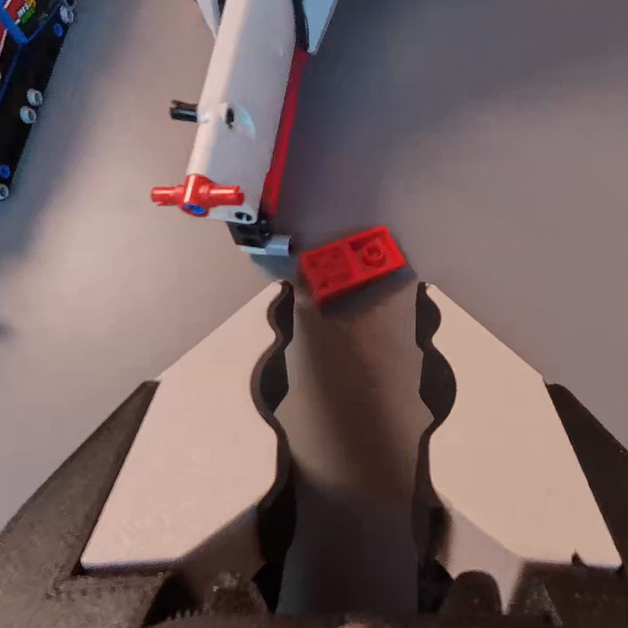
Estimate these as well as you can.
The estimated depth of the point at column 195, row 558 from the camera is 64 mm.
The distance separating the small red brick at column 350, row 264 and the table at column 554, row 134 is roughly 95 mm.
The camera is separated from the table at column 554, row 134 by 172 mm.
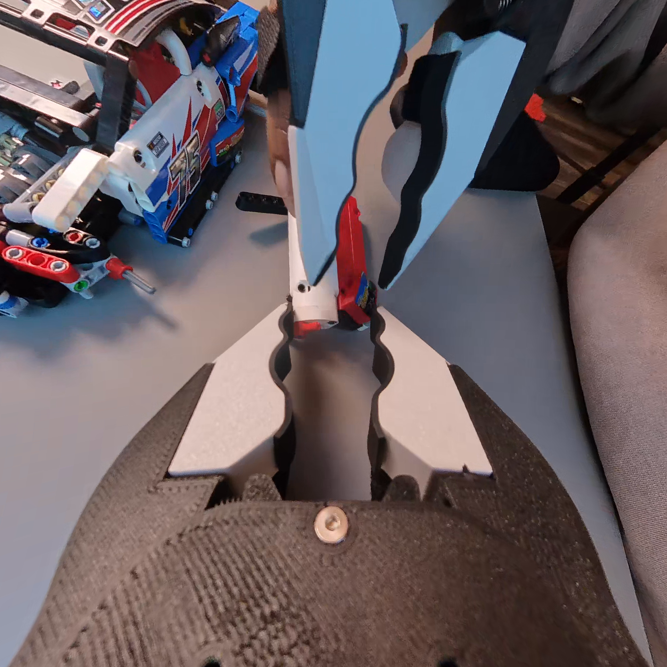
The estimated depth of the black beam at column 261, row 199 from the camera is 174 mm.
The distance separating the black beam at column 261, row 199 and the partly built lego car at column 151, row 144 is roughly 59 mm.
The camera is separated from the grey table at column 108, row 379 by 129 mm.
